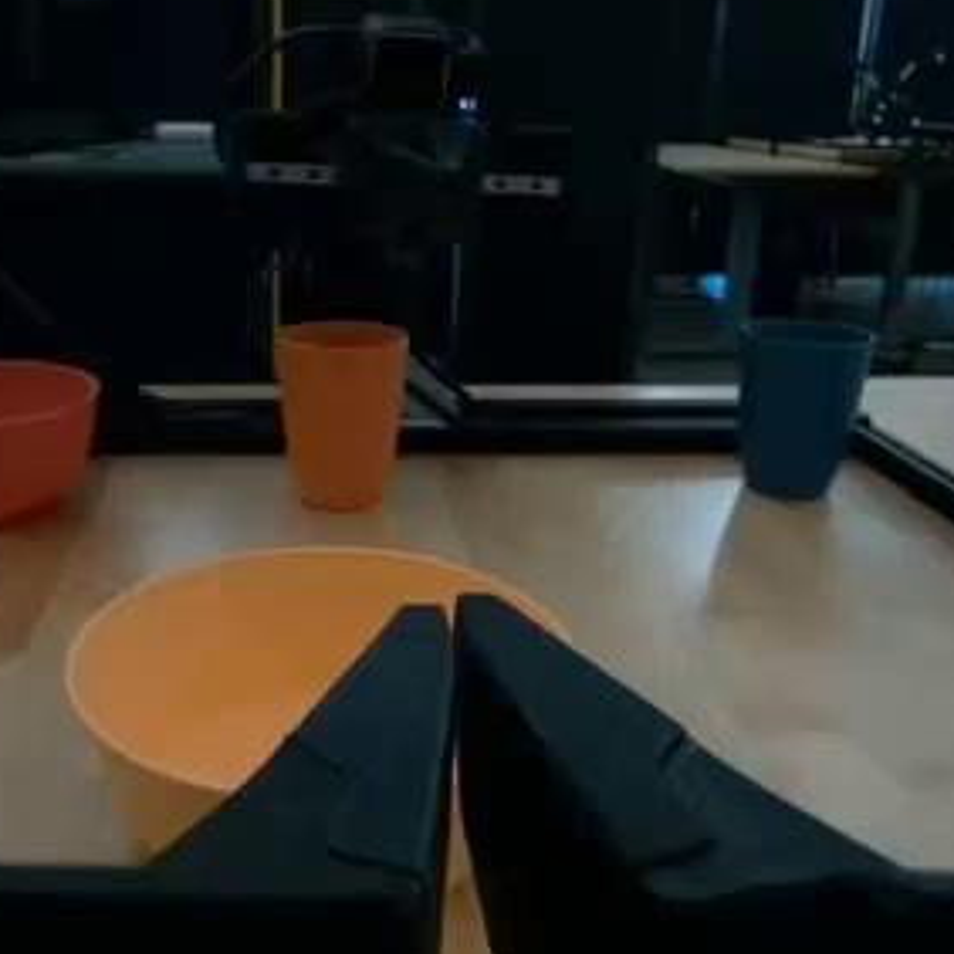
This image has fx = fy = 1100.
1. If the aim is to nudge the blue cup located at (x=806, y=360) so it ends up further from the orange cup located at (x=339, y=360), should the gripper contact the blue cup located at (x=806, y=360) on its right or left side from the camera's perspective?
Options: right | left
left
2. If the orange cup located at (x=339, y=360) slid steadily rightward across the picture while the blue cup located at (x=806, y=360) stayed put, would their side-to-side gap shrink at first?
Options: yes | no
yes
